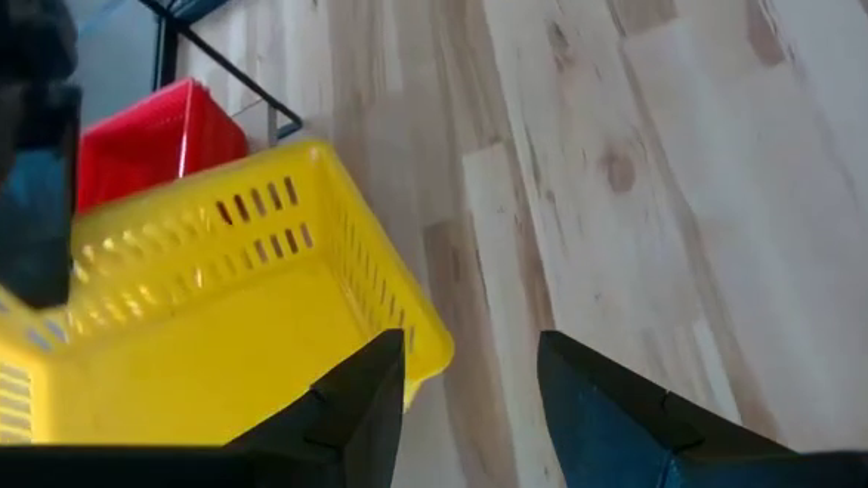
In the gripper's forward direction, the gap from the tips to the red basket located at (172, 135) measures 0.350 m.
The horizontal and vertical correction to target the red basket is 0.252 m left and 0.024 m up.
